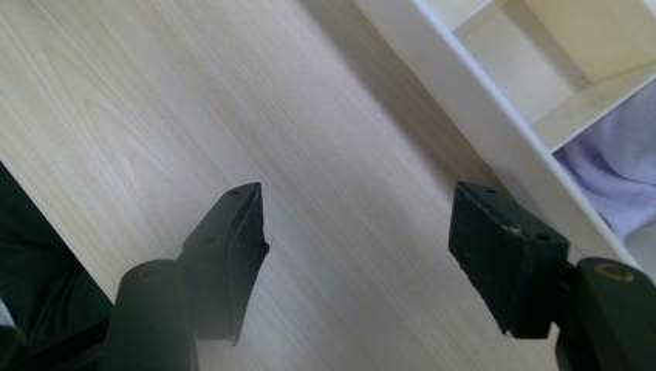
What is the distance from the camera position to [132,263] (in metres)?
0.20

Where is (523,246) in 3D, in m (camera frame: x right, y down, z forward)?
(0.040, 0.012, 0.067)

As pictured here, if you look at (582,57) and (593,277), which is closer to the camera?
(593,277)

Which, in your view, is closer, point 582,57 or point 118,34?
point 582,57

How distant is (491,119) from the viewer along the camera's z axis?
10.9 centimetres

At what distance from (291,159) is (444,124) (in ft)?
0.27

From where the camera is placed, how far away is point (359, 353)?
0.616 ft

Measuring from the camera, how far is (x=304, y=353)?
0.19 metres

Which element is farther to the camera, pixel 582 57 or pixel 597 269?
pixel 582 57

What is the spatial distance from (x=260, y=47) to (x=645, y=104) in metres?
0.17

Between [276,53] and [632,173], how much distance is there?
167 millimetres

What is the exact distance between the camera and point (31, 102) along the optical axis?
0.20 metres

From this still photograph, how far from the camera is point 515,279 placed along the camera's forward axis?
0.07 meters

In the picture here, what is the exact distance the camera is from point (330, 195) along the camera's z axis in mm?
182

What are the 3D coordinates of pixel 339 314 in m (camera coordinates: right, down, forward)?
(0.007, 0.072, 0.187)

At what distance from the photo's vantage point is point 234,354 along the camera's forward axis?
198mm

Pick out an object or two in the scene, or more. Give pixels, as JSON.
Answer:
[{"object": "cream plastic compartment box", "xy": [478, 116]}]

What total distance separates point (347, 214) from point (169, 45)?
0.14 meters
